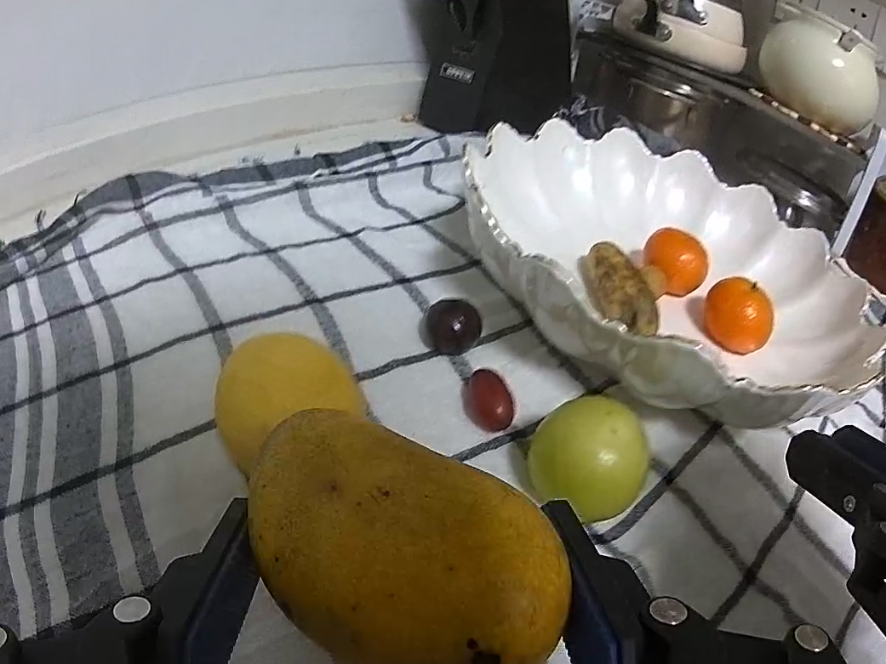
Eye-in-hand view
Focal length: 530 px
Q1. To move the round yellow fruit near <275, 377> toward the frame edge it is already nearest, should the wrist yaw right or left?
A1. Right

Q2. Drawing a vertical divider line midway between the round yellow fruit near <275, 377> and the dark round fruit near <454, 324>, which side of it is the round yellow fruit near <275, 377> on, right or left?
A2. Left

